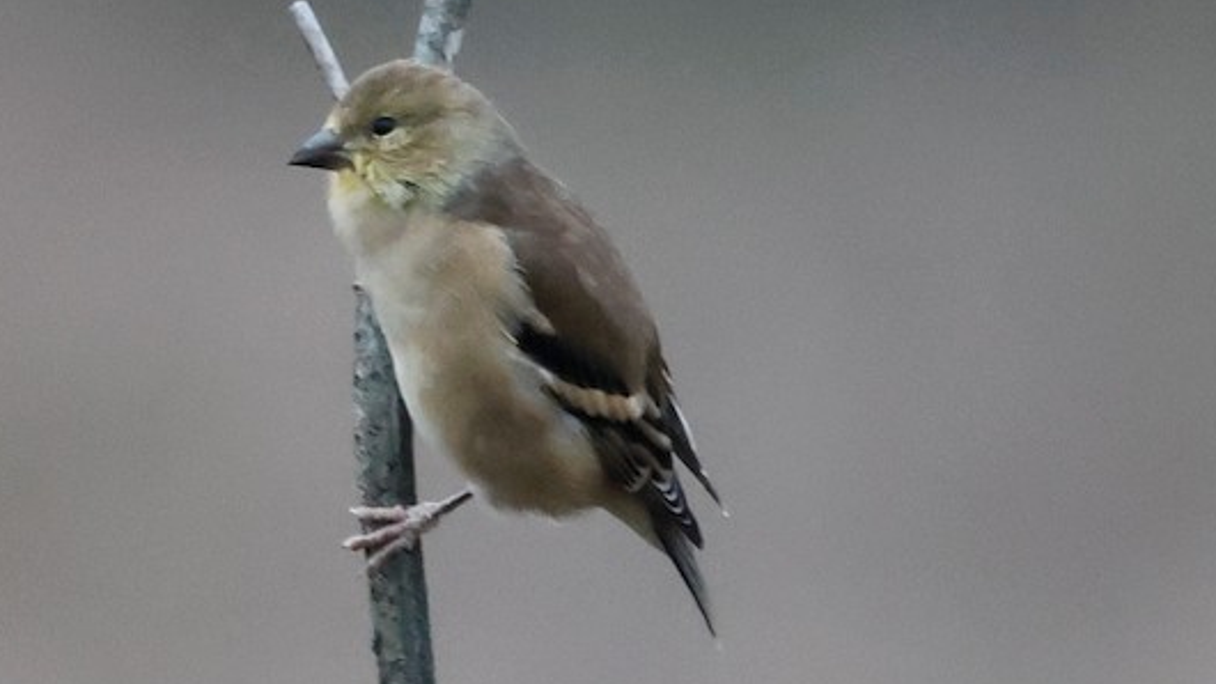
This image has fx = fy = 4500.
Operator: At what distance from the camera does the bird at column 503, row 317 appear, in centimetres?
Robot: 77.4
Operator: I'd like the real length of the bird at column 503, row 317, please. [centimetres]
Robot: 11.3
